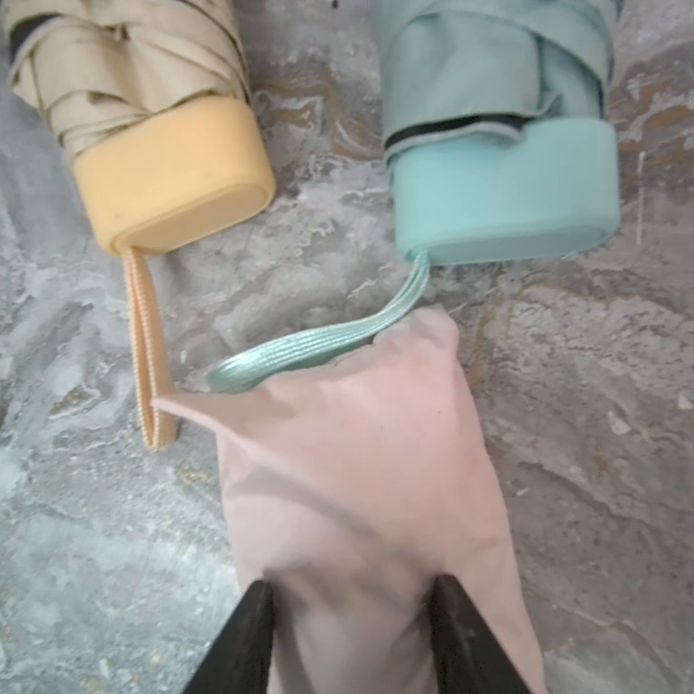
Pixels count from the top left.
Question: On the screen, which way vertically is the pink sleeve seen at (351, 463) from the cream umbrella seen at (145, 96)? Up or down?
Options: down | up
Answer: down

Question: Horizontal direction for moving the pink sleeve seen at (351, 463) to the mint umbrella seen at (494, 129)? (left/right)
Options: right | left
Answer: right

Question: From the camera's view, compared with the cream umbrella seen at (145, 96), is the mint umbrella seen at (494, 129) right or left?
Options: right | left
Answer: right

